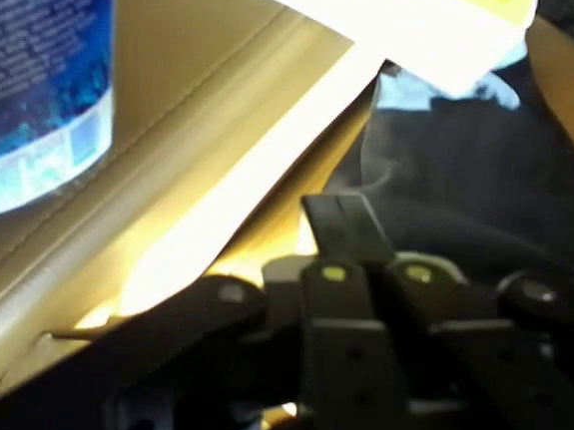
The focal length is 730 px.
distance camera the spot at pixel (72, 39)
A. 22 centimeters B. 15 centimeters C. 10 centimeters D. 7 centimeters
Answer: B.
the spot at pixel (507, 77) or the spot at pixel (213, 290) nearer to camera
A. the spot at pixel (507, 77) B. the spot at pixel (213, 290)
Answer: B.
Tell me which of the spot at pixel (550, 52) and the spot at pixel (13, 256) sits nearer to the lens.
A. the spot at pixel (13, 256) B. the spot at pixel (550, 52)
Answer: A.
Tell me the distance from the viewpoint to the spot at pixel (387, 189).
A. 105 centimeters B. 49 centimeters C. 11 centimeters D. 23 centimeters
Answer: B.
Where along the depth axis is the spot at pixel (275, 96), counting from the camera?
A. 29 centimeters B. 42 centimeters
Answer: A.
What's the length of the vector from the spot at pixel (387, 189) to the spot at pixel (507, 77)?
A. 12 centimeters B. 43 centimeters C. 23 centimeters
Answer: A.
